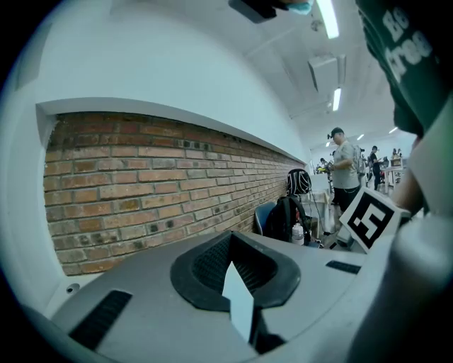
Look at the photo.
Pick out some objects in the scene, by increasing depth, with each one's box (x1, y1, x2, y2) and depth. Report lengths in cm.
1. white plastic bottle: [292, 223, 304, 245]; 58.7 cm
2. black backpack: [263, 196, 310, 242]; 72.8 cm
3. blue chair: [254, 202, 276, 235]; 92.2 cm
4. white table: [300, 190, 332, 239]; 127.5 cm
5. black backpack: [287, 169, 311, 196]; 138.8 cm

